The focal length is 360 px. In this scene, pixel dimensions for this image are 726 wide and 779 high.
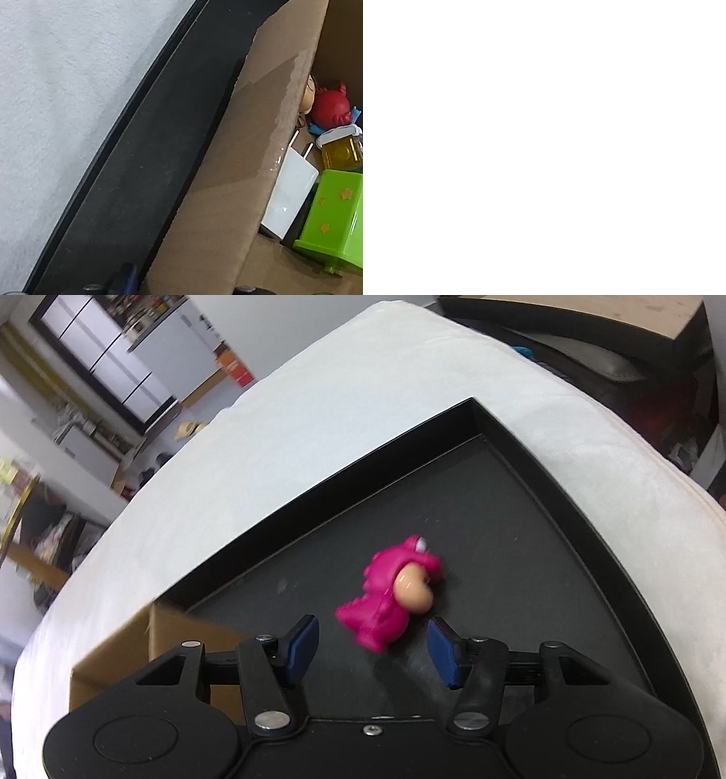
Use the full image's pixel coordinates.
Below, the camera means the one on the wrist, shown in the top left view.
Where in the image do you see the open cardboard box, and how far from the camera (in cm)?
(270,135), 12.3 cm

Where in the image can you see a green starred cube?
(341, 222)

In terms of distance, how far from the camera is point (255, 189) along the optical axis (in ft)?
0.371

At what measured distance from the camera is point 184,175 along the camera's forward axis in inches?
7.95

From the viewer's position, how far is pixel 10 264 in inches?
6.20

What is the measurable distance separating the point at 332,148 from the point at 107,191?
0.142 metres

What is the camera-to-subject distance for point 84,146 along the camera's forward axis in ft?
0.618

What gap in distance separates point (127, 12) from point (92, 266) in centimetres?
16.0

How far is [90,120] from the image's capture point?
0.194 m

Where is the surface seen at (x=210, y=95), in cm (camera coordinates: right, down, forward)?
(1.8, -3.3, 22.4)

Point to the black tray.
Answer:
[136, 154]

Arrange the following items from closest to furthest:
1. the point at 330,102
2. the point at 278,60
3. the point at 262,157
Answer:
the point at 262,157
the point at 278,60
the point at 330,102

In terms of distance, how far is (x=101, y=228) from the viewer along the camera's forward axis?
0.178 metres

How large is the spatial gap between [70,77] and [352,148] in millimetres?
173

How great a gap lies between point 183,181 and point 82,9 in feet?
0.420

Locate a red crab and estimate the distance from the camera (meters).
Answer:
(330, 104), 0.220 meters

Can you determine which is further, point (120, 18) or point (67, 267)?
point (120, 18)

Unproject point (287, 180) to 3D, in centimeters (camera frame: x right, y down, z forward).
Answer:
(6.1, 1.8, 20.0)

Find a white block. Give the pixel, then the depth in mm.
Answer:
[290,197], 199 mm

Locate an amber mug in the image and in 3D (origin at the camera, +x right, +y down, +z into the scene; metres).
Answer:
(341, 152), at (0.101, 0.001, 0.210)

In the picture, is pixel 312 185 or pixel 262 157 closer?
pixel 262 157

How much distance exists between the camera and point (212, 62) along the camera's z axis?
0.232 metres

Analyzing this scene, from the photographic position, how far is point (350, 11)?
182 mm
